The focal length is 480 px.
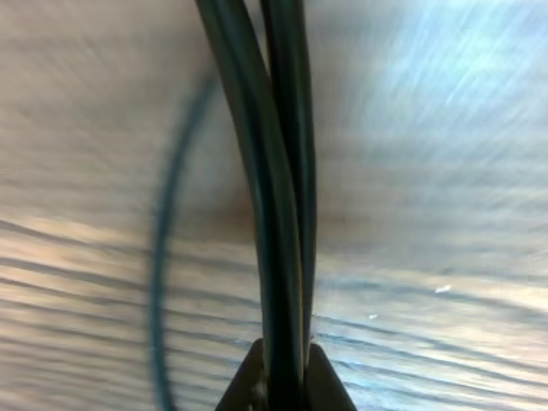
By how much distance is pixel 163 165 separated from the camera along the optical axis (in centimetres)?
12.4

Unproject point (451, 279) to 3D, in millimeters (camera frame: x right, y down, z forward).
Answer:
(46, 19, 122)

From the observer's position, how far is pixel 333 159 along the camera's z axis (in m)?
0.119

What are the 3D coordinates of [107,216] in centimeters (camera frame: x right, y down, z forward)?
(-4.4, 0.3, 12.8)

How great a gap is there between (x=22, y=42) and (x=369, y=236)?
0.101 meters

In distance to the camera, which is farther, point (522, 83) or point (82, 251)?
point (82, 251)

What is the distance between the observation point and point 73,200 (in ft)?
0.420

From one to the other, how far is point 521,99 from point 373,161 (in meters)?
0.038

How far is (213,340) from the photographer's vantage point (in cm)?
13.2

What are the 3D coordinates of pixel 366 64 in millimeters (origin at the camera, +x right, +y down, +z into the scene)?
(23, -34, 114)

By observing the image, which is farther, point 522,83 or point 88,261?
point 88,261

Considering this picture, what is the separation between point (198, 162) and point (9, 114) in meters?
0.051

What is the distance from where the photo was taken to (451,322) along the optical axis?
4.88 inches

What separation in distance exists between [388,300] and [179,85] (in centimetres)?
7.7

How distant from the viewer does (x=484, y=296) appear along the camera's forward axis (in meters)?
0.122

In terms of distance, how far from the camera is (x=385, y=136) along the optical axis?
0.382 feet

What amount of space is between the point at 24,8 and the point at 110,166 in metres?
0.044

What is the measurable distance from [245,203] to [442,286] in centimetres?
5.6

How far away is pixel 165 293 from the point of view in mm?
131

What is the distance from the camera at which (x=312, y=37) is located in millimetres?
114
